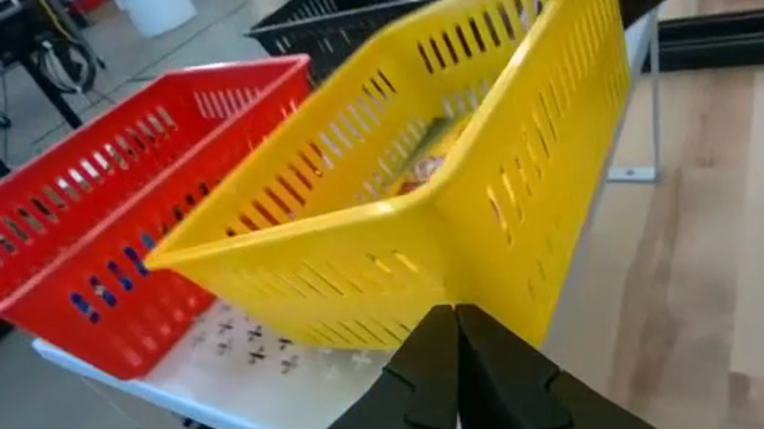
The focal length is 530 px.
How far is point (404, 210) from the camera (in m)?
0.10
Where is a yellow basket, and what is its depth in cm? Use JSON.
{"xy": [336, 265], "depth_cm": 12.0}
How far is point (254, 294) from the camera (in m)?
0.14
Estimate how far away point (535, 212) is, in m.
0.13
